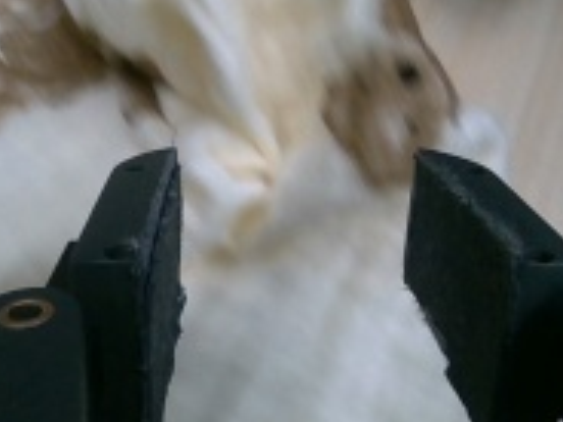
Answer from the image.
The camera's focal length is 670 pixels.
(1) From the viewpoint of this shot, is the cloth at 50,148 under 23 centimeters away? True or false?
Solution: true
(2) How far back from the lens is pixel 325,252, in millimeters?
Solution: 181 millimeters
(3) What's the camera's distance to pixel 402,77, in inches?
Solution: 6 inches
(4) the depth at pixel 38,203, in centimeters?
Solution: 17 centimeters
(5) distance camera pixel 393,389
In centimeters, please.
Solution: 17 centimeters
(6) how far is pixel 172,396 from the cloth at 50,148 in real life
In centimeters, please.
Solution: 7 centimeters
